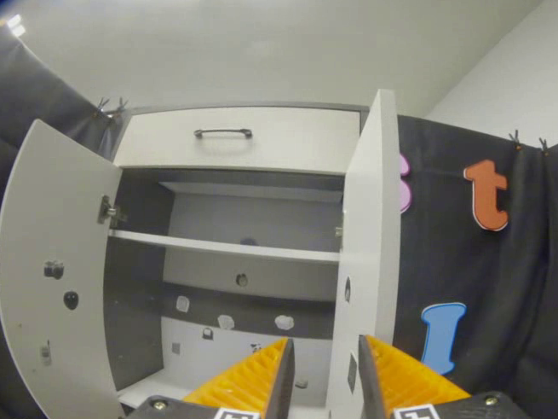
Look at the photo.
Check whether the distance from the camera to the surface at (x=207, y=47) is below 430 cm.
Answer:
Yes
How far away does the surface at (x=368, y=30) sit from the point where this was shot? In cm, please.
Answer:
It's 156.2 cm away.
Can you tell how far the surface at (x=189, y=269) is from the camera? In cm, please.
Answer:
Its depth is about 75.2 cm.
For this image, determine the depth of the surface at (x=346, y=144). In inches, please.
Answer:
19.3 in, roughly.
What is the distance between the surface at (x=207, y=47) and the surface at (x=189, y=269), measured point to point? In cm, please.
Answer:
It comes to 198.8 cm.
